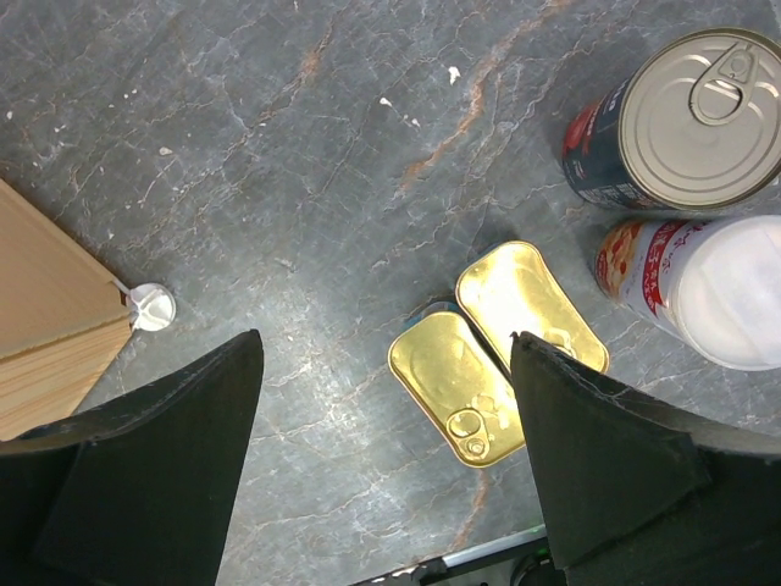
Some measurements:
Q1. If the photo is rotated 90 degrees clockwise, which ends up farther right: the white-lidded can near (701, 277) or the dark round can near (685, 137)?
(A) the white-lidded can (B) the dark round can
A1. (B) the dark round can

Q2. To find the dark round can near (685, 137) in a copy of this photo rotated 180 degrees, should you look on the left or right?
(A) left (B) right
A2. (A) left

